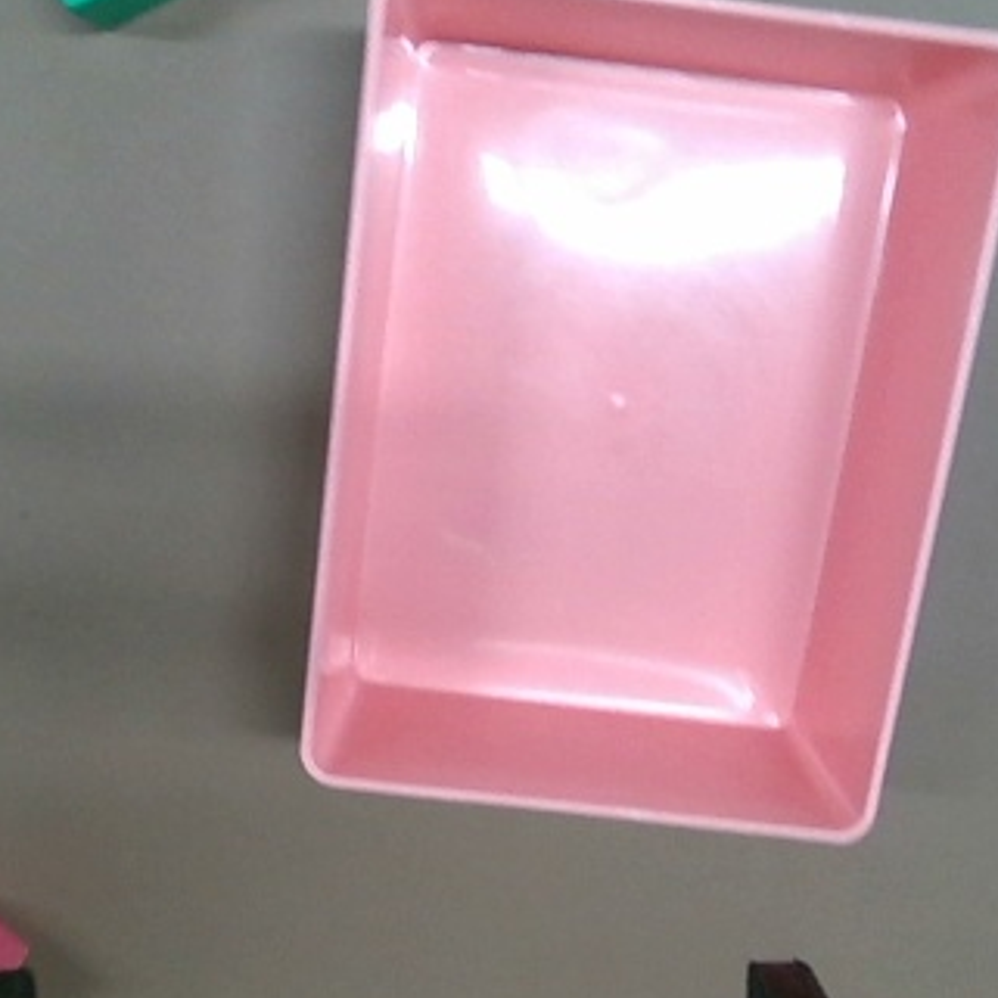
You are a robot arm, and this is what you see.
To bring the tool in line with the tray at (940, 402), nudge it right.
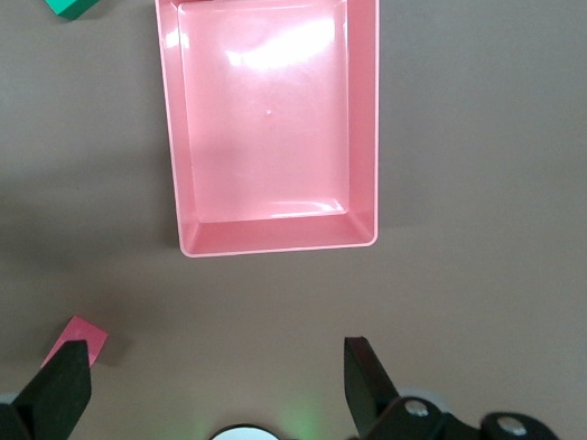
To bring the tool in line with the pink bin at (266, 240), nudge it right.
